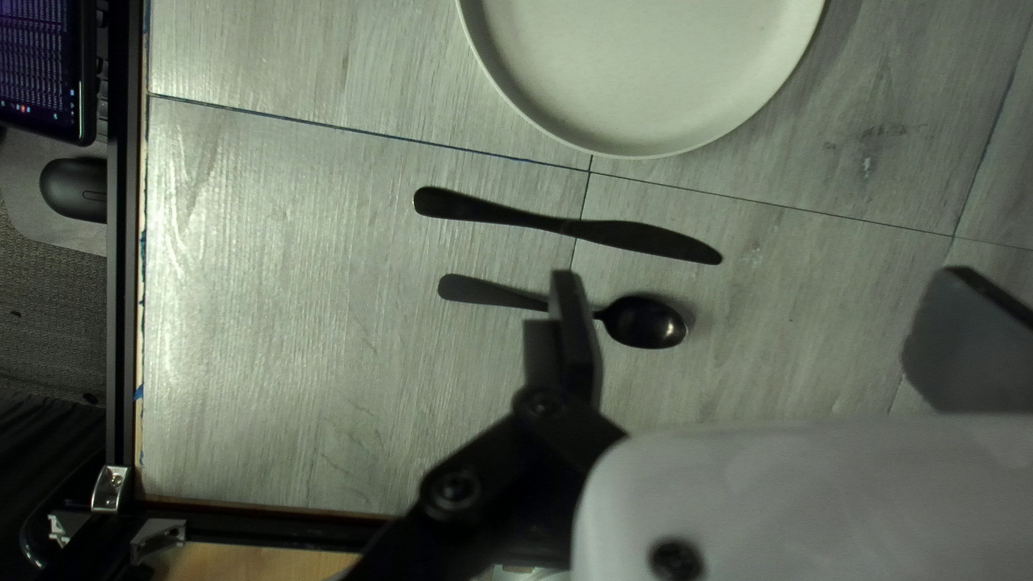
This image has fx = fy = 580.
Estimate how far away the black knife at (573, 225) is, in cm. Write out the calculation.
Real size ≈ 23.4 cm
Opposite edges: (413, 198), (716, 250)
Size in the image = √((716 - 413)² + (250 - 198)²) = 307 px
Distance = focal length · real size / size in the image = 580 · 23.4 / 307 = 44.2 cm
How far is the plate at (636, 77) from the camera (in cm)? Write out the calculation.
Real size ≈ 20.3 cm
Opposite edges: (490, 79), (785, 79)
Size in the image = 785 - 490 = 295 px
Distance = focal length · real size / size in the image = 580 · 20.3 / 295 = 39.9 cm
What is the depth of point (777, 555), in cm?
6.7
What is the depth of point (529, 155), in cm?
41.8
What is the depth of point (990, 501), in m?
0.072
